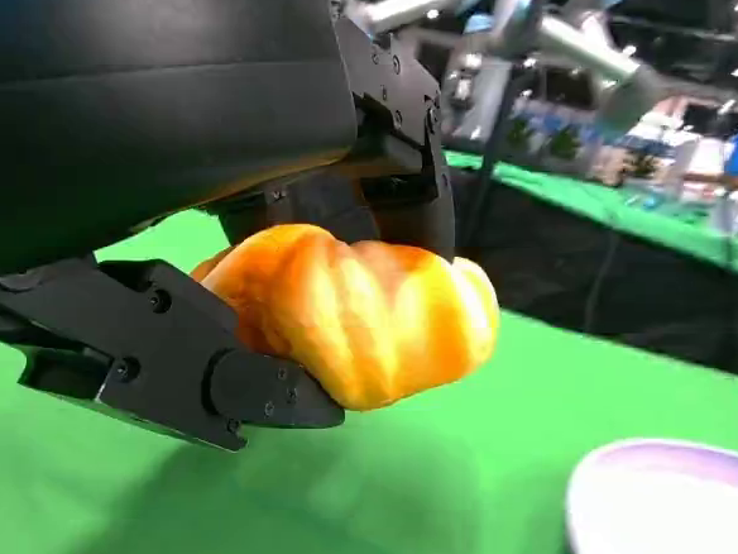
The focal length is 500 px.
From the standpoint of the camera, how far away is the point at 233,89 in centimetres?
7.0

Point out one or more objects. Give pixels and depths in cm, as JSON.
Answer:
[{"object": "green table cover", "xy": [108, 515], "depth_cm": 16.0}]

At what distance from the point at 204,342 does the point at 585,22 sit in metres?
1.80

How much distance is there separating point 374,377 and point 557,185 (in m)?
0.89

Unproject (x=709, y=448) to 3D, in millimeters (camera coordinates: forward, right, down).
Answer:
(237, 165, 83)

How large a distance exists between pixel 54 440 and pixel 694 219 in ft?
3.26

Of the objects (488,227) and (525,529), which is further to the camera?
(488,227)

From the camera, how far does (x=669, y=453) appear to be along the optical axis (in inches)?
9.16

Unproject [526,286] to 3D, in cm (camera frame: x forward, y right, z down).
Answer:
(88.4, 27.9, 1.7)

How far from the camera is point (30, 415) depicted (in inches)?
7.75

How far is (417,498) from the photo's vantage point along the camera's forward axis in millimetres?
200

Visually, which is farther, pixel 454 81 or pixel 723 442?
pixel 454 81

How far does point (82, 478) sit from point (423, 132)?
16.5cm

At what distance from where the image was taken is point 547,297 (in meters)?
0.88

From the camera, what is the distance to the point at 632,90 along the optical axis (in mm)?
1389

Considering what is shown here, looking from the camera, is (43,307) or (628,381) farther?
(628,381)

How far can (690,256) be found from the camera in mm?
793

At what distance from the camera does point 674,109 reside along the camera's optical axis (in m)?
4.85
